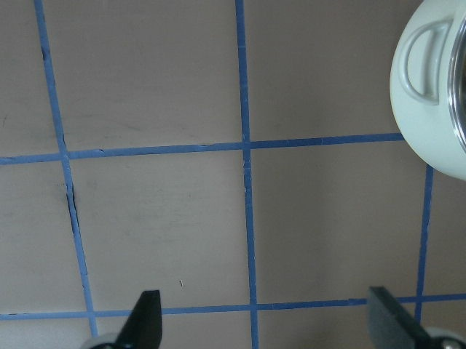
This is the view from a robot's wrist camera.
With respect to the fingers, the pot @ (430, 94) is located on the right.
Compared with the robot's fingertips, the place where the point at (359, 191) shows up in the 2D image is higher.
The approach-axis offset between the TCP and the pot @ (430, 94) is 17 centimeters.
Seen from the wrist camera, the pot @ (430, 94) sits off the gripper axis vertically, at 12 centimeters up.
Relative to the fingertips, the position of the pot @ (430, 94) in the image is higher.
